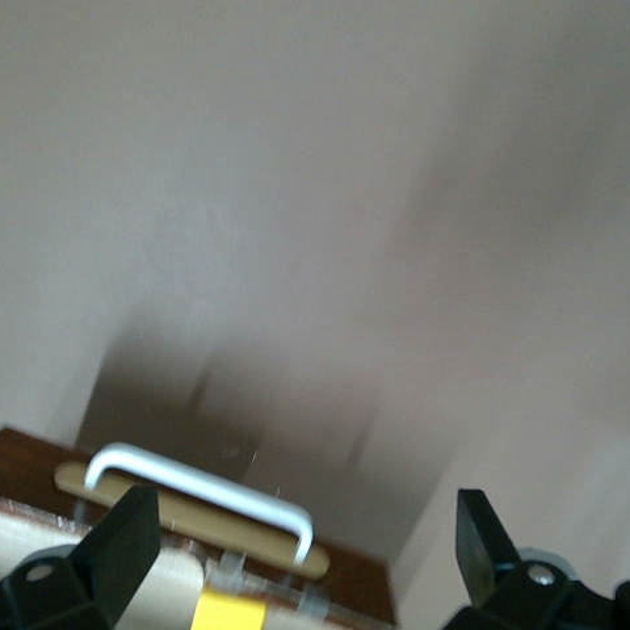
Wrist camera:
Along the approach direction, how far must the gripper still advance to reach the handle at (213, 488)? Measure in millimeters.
190 mm
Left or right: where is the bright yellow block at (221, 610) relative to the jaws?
left
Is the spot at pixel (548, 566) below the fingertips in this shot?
yes
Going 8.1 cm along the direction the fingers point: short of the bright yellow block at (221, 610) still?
yes
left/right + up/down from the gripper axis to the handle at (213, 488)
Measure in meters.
left: 0.082 m, down: 0.085 m
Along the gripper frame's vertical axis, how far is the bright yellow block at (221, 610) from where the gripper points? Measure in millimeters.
down: 171 mm
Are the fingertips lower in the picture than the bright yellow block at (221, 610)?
no
